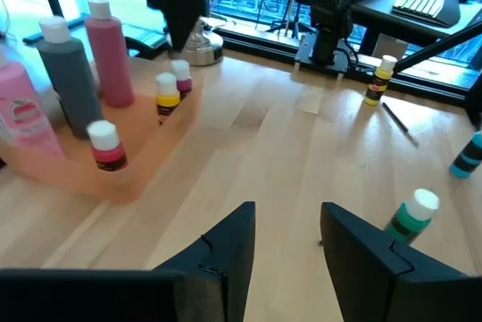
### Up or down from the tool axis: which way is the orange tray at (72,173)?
Down.

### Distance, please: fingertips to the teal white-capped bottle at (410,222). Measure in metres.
0.251 m.

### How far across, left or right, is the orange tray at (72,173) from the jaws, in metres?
Left: 0.227 m.

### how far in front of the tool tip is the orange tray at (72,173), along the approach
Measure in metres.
0.209 m.

